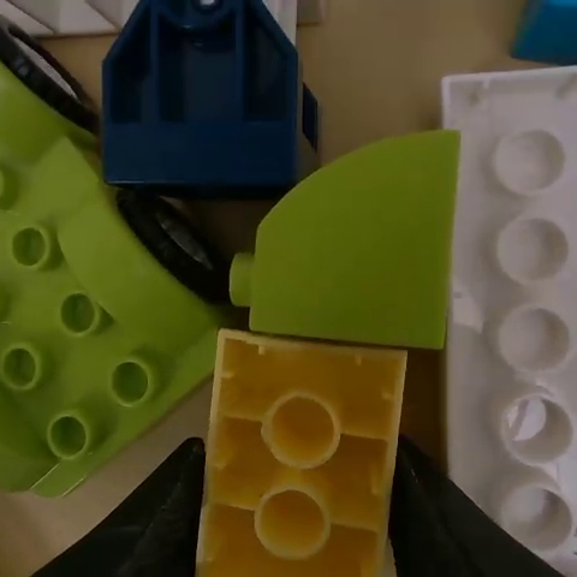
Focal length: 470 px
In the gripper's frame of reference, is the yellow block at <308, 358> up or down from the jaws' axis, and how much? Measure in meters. up by 0.029 m
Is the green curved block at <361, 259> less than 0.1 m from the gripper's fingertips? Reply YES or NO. YES
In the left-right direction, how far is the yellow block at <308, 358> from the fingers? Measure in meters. right by 0.002 m
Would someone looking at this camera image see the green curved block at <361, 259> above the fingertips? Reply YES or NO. YES
